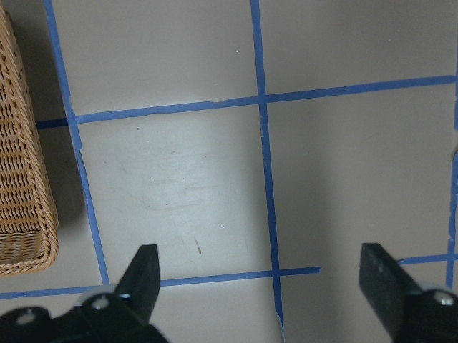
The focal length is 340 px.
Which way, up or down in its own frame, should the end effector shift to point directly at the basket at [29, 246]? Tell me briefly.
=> Shift down.
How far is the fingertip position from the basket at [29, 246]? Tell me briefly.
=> Looks like 14.7 inches.
